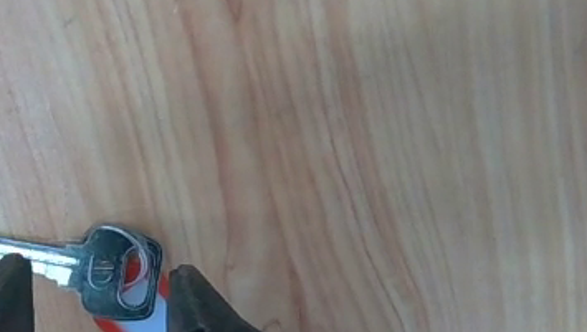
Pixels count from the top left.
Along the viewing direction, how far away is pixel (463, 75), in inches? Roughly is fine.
~7 inches

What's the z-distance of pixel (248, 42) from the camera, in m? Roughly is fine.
~0.17 meters

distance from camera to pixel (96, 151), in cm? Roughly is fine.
~17 centimeters

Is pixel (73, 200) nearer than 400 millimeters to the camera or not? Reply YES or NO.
YES

